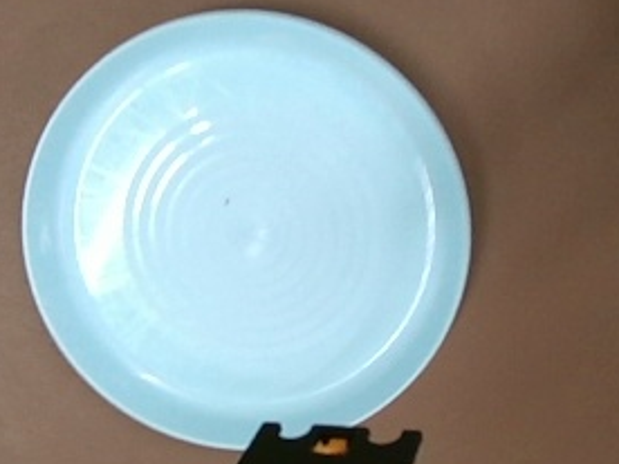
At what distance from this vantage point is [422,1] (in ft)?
1.191

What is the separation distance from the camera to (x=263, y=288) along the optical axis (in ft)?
1.252

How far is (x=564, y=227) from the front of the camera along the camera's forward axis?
1.238ft

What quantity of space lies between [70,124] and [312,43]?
0.104m

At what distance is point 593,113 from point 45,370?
0.268 meters

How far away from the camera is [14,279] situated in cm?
39.2

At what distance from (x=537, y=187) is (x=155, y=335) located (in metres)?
0.179

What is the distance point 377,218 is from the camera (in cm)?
37.3

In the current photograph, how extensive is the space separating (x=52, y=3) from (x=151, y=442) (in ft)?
0.643

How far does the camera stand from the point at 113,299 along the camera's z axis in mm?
383

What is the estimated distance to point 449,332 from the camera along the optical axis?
38.8 cm

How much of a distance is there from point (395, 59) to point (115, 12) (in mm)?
117

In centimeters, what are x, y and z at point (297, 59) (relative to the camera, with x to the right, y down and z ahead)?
(-0.4, -7.0, 35.8)

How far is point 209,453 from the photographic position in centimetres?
40.3

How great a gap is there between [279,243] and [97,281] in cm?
7.9

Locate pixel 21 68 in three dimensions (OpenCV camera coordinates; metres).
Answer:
(-0.119, -0.068, 0.375)

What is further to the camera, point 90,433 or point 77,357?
point 90,433

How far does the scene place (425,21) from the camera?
36.4 centimetres

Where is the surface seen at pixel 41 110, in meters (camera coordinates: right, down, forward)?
(-0.111, -0.050, 0.378)

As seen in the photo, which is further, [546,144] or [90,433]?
[90,433]

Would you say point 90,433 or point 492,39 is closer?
point 492,39
